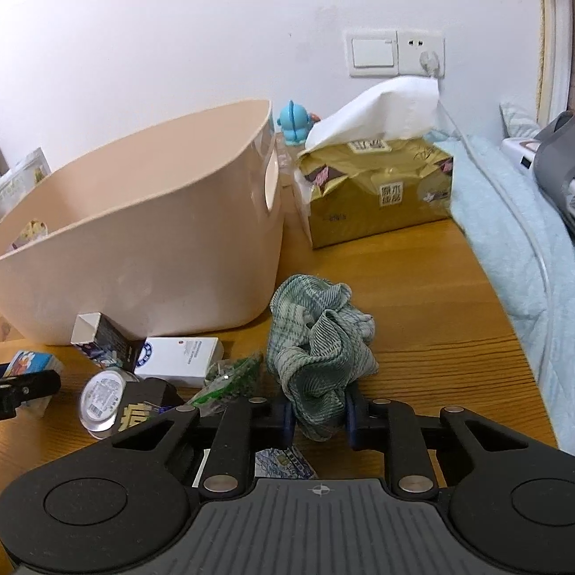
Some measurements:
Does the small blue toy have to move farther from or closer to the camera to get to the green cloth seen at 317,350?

closer

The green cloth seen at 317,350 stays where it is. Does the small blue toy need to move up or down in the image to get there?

down

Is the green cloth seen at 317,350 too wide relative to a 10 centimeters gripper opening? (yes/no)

no

